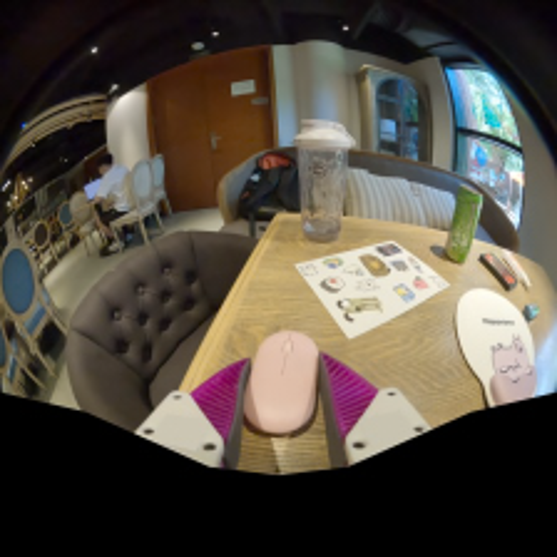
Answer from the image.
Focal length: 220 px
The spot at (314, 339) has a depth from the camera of 0.2 m.
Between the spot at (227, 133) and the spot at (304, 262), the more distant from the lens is the spot at (227, 133).
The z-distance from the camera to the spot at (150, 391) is 0.4 m.
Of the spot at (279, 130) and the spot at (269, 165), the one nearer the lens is the spot at (269, 165).
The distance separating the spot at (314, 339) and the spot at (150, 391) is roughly 0.5 m.
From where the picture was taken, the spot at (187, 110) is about 2.2 m away.
